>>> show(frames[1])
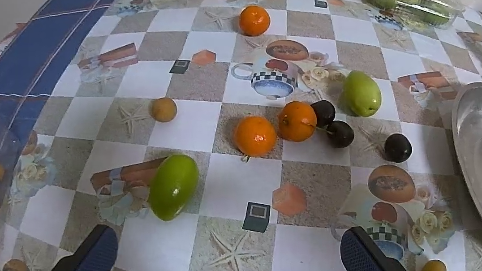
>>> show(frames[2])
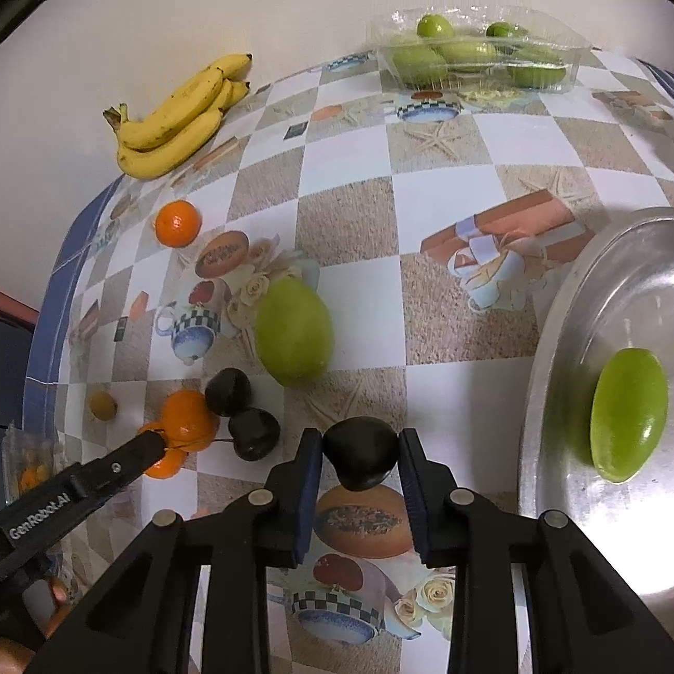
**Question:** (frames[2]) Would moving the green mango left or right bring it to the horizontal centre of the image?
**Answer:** left

